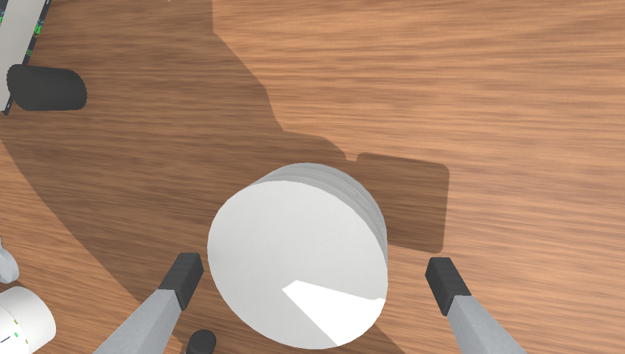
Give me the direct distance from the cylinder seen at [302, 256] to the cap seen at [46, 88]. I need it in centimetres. 12.4 centimetres
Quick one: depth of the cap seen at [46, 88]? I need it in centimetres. 10.7 centimetres
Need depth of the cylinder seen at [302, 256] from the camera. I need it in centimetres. 8.4 centimetres
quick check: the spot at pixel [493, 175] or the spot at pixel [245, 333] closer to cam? The spot at pixel [493, 175]
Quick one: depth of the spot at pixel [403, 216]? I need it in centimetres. 9.9 centimetres
